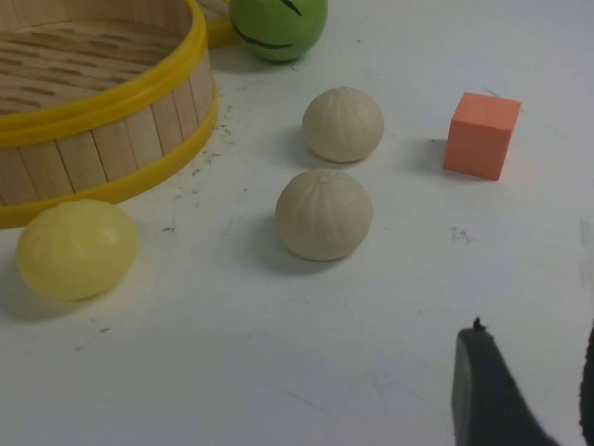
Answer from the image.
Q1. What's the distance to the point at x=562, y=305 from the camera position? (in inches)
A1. 10.3 in

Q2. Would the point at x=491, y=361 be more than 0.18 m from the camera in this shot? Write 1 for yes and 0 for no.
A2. 0

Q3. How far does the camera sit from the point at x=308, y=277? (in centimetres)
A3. 28.5 cm

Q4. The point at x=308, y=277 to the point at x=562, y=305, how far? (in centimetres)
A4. 12.1 cm

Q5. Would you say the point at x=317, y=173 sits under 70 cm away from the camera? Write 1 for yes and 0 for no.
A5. 1

